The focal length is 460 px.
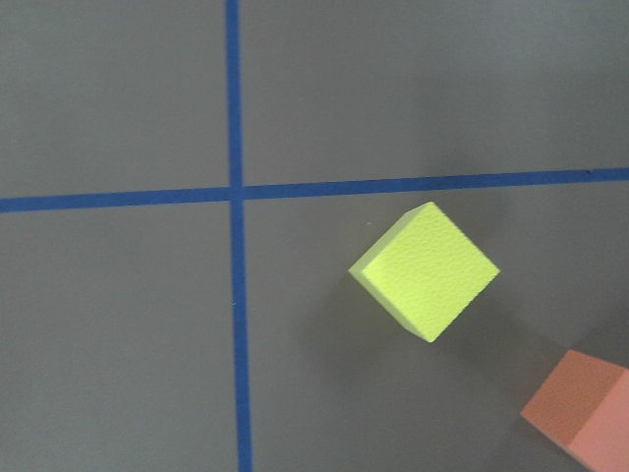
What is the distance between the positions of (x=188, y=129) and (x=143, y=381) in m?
0.170

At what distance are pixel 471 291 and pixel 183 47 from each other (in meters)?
0.245

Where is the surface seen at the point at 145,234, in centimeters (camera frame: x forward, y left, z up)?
(30.4, 11.2, 0.2)

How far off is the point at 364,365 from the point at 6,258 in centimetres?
24.6

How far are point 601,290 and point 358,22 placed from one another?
26.0 centimetres

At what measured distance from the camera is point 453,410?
1.035 ft

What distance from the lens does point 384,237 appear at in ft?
0.969

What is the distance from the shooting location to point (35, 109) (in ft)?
0.987

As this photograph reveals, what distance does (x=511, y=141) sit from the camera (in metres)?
0.328

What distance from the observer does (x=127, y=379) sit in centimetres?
29.9

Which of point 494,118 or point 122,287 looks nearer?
point 122,287

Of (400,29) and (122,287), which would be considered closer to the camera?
(122,287)

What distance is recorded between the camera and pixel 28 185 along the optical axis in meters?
0.299

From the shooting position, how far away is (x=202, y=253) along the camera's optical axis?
1.005ft

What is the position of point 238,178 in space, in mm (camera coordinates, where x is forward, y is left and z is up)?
(310, 52, 40)

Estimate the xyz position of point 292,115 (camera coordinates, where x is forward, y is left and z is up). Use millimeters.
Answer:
(315, 15, 85)

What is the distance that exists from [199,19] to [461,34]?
0.186 m

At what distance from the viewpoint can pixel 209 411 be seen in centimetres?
30.2

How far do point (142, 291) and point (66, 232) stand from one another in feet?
0.207

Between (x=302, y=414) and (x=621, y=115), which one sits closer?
(x=302, y=414)

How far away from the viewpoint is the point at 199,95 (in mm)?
310
